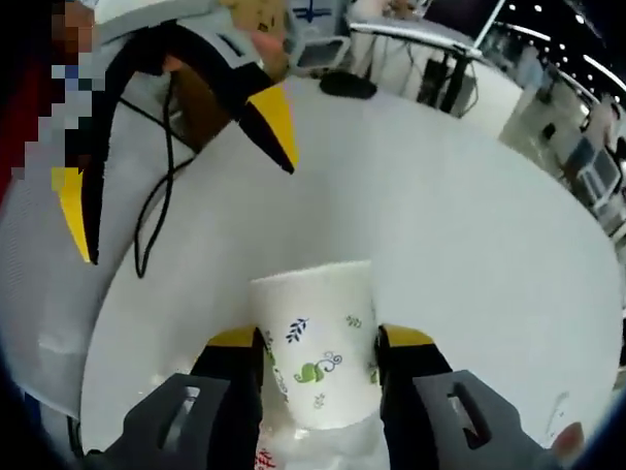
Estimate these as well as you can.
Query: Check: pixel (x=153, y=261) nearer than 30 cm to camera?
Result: Yes
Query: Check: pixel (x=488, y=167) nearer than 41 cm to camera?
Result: Yes
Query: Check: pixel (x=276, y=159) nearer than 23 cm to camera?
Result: Yes
